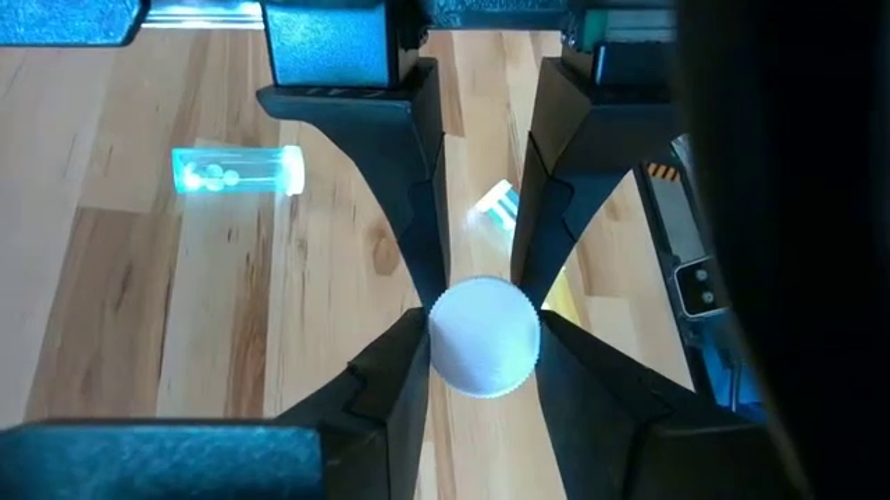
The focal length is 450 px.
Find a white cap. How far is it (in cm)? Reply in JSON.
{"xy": [483, 314], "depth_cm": 10.1}
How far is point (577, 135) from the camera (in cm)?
9.8
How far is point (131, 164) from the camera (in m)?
0.229
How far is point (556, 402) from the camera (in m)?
0.088
